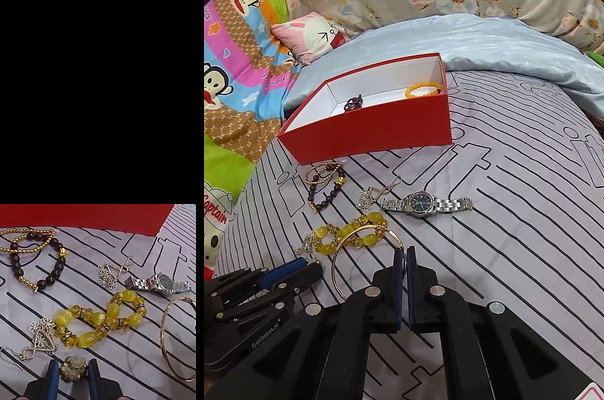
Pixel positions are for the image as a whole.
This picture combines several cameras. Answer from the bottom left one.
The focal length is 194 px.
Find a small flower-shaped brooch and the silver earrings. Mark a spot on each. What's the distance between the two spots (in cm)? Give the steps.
Small flower-shaped brooch: at (73, 370), depth ≈ 12.6 cm
Silver earrings: at (109, 275), depth ≈ 17.4 cm
Gap in the image plane ≈ 8.0 cm
Depth gap = 17.4 - 12.6 = 4.8 cm
Total distance = √(gap in the image plane² + depth gap²) = √(8.0² + 4.8²) = 9.3 cm
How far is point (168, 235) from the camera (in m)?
0.236
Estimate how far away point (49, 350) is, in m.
0.131
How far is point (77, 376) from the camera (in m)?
0.124
